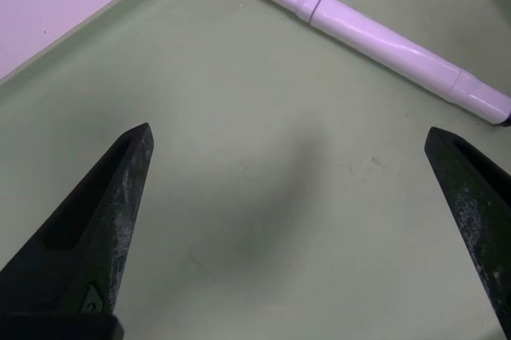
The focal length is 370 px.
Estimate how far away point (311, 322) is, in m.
0.195
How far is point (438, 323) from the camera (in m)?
0.190
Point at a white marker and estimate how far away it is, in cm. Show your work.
Location: (315, 7)
Endpoints: (378, 61), (395, 32)
Size in the image = √((395 − 378)² + (61 − 32)²) = 34 px
Real size ≈ 1.6 cm
Depth = focal length × real size ÷ size in the image = 370 × 1.6 ÷ 34 = 17.4 cm
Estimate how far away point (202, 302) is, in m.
0.199
